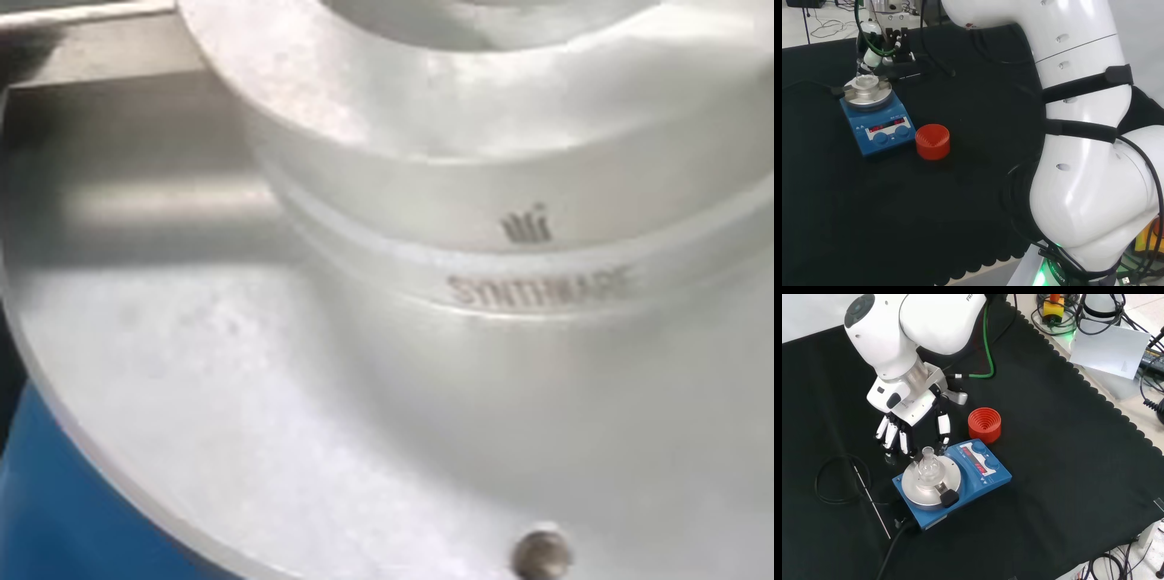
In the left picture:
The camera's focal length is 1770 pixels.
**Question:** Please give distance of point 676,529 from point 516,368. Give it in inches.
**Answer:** Around 0.9 in.

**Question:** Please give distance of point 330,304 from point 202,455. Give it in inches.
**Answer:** Around 0.8 in.

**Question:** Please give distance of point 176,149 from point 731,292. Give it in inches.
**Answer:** Around 2.7 in.

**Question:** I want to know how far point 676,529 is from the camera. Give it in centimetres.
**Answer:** Around 16.7 cm.

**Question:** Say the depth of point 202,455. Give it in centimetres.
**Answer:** Around 18.6 cm.

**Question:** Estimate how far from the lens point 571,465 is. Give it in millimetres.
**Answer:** Around 174 mm.

